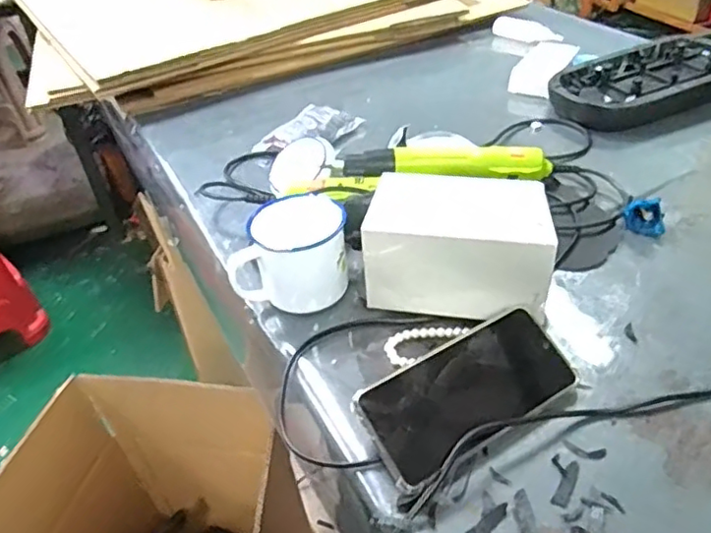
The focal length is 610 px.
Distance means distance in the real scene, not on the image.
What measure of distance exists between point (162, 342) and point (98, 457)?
86.7 centimetres

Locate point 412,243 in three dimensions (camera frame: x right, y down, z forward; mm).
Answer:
(48, -19, 509)

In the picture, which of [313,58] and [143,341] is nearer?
[313,58]

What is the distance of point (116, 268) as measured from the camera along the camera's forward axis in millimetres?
1997

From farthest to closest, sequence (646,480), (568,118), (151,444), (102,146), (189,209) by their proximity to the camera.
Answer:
(102,146)
(151,444)
(568,118)
(189,209)
(646,480)

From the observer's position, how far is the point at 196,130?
0.884 m

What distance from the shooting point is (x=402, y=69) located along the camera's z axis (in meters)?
1.052

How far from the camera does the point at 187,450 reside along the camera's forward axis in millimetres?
1047

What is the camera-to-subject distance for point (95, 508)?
37.92 inches

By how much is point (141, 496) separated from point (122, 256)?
3.886 ft

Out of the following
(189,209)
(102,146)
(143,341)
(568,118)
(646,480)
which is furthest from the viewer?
(102,146)

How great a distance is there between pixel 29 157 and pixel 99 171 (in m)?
0.448

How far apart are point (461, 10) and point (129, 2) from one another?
2.849 feet

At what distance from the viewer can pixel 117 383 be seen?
94.2 cm

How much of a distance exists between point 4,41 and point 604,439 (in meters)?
2.657

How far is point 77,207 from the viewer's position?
6.910 feet

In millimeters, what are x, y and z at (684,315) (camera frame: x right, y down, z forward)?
(294, 43, 538)

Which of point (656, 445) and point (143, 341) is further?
point (143, 341)

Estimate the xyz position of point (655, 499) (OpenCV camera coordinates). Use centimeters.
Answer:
(20.1, 15.5, 40.4)

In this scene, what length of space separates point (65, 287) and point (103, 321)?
0.663ft

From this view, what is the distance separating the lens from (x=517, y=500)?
0.409 metres

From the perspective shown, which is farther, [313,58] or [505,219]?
[313,58]

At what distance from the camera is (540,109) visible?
88.3 cm
